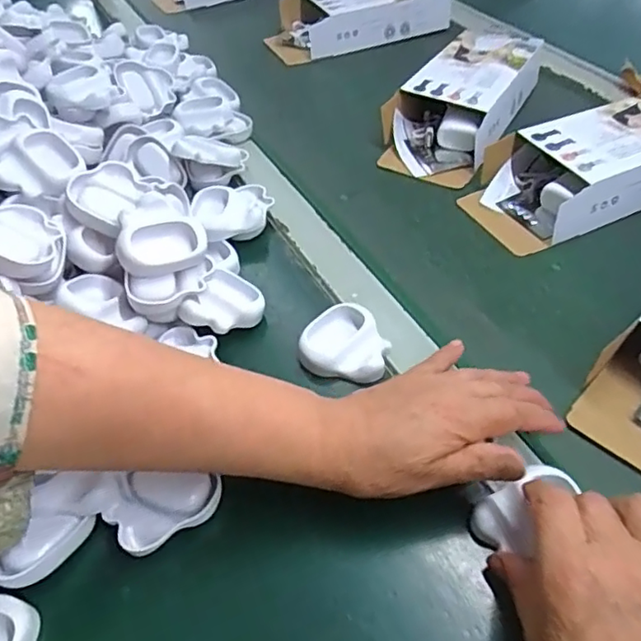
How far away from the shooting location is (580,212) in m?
0.48

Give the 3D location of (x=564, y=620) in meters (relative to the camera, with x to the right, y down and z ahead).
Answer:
(0.100, 0.123, 0.237)

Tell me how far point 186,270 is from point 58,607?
0.739 ft

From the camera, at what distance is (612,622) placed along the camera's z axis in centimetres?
23.1

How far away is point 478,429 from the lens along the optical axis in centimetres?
31.3

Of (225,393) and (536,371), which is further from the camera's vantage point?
(536,371)

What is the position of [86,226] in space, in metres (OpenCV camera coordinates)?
(-0.173, -0.070, 0.427)

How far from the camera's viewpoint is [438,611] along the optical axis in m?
0.30

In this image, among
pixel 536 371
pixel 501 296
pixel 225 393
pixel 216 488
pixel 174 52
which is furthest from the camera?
pixel 174 52

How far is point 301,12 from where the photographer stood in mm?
783

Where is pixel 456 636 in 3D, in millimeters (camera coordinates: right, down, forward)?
(69, 160, 292)

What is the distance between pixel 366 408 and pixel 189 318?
0.525 ft

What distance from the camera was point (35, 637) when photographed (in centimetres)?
29.7

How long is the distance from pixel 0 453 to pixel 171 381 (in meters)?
0.08

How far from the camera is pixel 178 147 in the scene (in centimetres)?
53.0

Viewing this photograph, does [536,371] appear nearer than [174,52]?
Yes

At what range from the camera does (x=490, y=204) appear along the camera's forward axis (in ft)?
1.74

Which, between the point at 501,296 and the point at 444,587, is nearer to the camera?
the point at 444,587

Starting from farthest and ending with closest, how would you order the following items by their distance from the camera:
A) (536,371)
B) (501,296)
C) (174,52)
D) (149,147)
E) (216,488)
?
(174,52), (149,147), (501,296), (536,371), (216,488)

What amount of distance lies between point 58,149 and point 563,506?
17.41 inches

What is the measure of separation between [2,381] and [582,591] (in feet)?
0.85

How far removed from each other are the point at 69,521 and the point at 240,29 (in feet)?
2.40

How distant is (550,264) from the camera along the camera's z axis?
479 mm
